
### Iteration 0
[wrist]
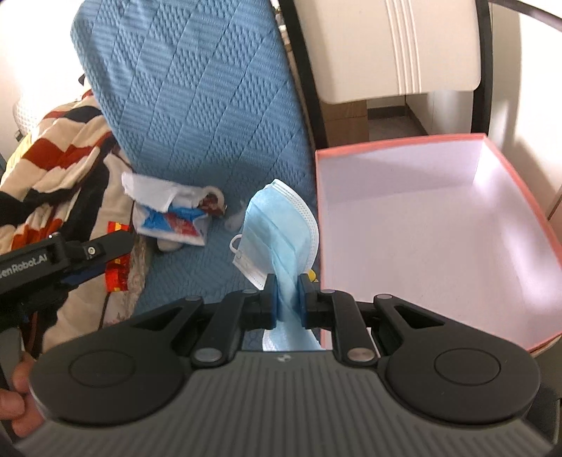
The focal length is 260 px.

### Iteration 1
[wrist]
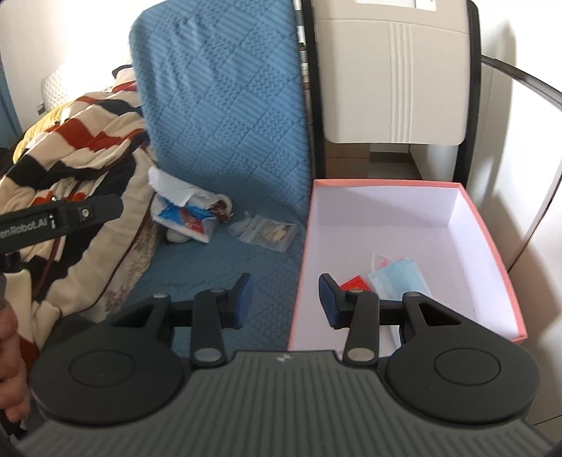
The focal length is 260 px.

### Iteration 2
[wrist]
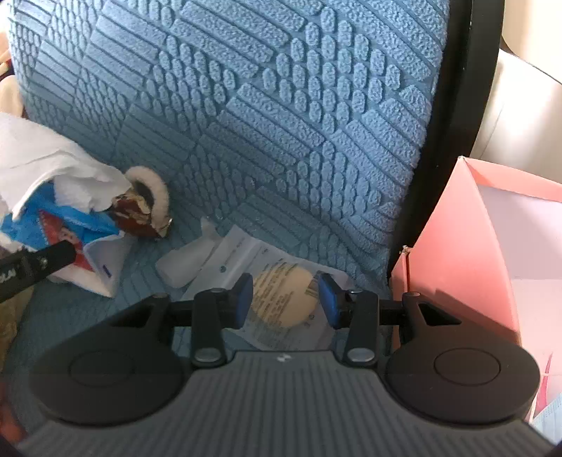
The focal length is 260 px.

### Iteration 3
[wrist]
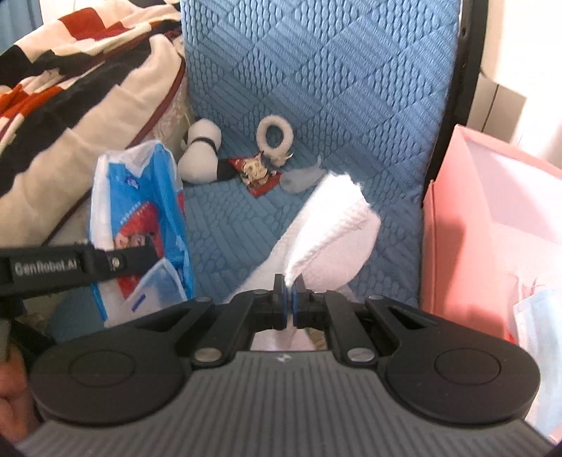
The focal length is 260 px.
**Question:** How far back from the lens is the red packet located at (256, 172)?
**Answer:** 13 inches

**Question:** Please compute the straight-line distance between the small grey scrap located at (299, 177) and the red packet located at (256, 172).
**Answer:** 2 inches

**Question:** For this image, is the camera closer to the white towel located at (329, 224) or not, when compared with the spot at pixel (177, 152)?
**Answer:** yes

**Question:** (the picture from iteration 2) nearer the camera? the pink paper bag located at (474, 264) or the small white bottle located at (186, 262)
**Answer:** the pink paper bag

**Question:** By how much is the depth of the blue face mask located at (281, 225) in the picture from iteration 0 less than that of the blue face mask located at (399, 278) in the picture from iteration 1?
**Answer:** 10 inches

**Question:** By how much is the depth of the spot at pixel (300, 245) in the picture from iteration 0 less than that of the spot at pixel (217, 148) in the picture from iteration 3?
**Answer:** 9 inches

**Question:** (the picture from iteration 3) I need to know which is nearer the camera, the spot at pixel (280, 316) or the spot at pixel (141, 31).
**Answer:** the spot at pixel (280, 316)

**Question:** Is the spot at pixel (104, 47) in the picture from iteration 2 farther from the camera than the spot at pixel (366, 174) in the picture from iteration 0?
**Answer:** no

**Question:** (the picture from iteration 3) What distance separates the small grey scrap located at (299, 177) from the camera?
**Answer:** 13 inches

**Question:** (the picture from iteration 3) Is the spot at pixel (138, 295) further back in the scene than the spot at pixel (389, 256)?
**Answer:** no

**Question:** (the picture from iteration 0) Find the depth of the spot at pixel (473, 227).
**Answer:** 14 inches

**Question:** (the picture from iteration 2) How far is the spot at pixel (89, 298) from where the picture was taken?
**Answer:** 7 inches

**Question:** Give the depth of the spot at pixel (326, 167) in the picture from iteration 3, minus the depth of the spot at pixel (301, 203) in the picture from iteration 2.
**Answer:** 6 inches

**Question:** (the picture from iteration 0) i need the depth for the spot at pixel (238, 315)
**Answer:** 3 inches

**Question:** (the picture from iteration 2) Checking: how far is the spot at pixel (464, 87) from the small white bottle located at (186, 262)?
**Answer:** 9 inches

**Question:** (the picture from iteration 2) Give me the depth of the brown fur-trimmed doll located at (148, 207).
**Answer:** 8 inches

